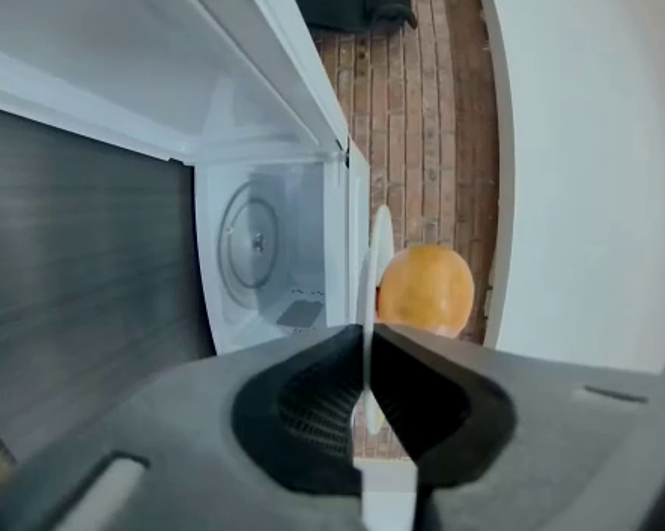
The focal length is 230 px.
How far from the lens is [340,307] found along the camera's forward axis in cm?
30.5

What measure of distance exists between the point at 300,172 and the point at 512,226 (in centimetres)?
60.8

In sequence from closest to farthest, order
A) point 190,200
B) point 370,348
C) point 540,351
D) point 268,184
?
1. point 370,348
2. point 190,200
3. point 268,184
4. point 540,351

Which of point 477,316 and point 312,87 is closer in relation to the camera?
point 312,87

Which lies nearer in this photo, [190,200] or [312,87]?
[312,87]

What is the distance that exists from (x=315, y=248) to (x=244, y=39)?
0.501 m

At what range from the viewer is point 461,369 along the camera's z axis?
0.067 metres

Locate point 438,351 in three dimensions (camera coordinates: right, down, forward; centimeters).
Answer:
(3.9, 3.4, 8.1)

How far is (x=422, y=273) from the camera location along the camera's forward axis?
126 mm

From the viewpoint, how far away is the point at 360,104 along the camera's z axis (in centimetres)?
64.1

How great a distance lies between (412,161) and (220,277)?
2.104 feet

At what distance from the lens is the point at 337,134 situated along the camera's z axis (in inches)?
7.52

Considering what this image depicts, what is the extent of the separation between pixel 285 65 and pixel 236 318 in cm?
39.7

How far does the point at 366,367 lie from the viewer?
113mm

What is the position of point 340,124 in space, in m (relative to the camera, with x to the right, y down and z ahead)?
(0.005, -0.135, 0.192)

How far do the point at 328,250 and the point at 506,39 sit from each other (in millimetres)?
837

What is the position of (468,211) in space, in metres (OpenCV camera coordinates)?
(0.453, -0.169, 0.656)

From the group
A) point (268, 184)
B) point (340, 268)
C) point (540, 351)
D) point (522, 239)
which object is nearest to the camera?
point (340, 268)

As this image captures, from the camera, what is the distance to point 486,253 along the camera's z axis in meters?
0.679

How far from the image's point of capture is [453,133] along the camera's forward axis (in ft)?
1.949

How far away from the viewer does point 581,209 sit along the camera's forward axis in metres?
0.445

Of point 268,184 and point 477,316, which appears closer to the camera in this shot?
point 268,184

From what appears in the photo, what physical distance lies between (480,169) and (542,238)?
0.993 feet
